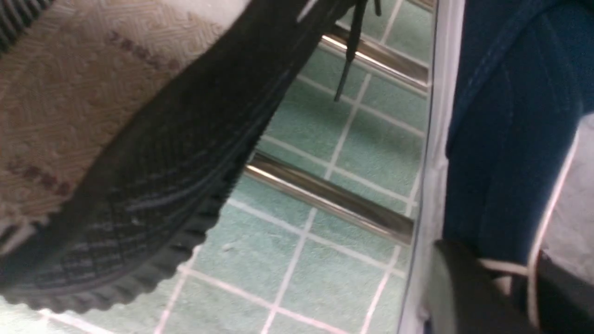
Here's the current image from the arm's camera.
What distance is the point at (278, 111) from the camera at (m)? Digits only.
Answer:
0.239
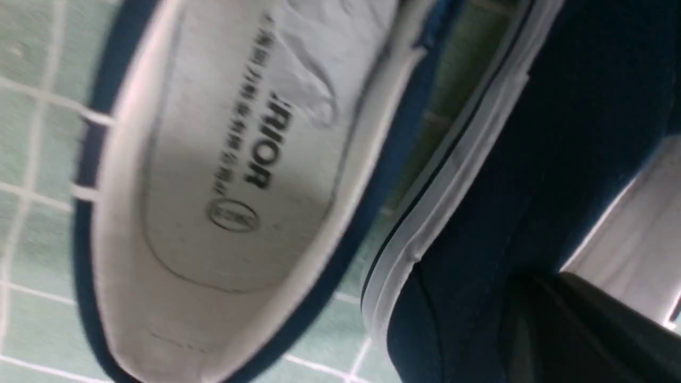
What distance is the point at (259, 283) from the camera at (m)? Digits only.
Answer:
0.172
